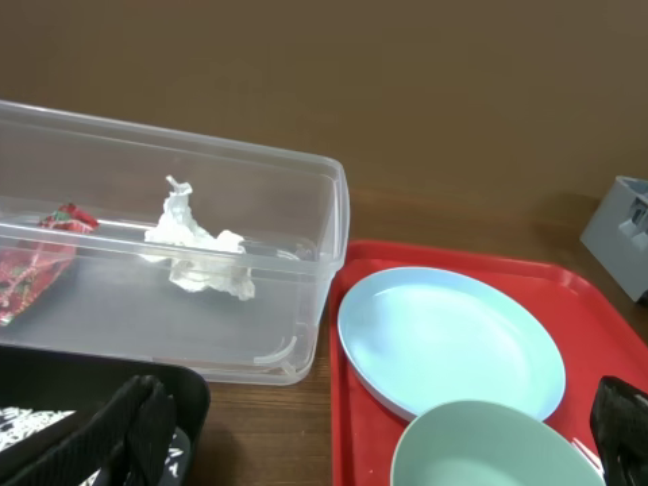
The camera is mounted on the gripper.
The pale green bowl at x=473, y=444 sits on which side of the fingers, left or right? right
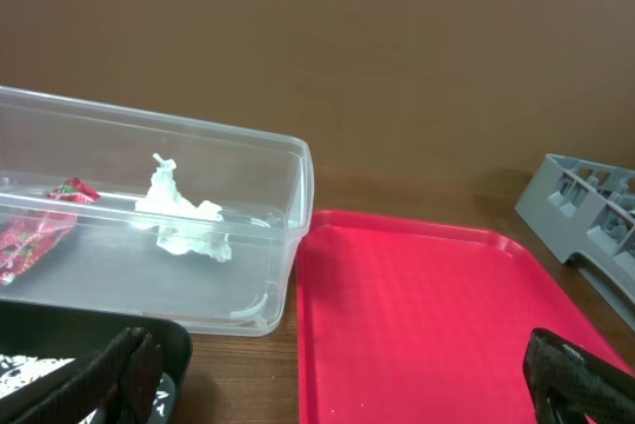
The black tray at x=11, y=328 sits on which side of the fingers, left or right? left
